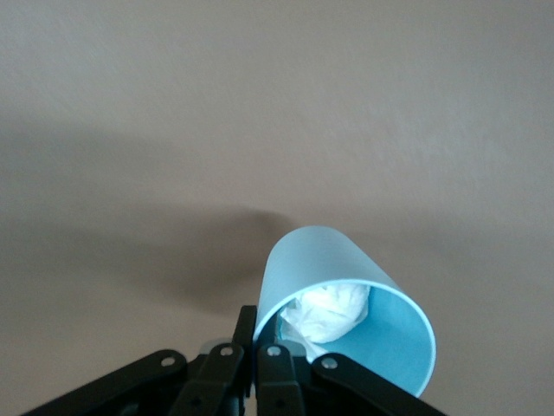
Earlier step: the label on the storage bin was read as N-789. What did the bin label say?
The bin label said N-789.
What's the distance from my viewpoint to the cup at pixel 316,256?
153 mm
Range to the surface at 530,260?
280 mm
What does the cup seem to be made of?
Smooth plastic
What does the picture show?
A black gripper at the rim of a light blue cup with crumpled white material inside, against a plain greyish-beige surface.
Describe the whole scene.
A black gripper at the bottom of the view is at the rim of a light blue cup, which is tilted with its opening toward the camera. Something white and crumpled is inside the cup. The background is a plain greyish-beige surface with a soft shadow to the left.
Between the cup at pixel 316,256 and the surface at 333,72, how far is it?
143 mm
How far would I have to move to get from the surface at 277,222 to the surface at 248,189 in a straight line?
33 mm
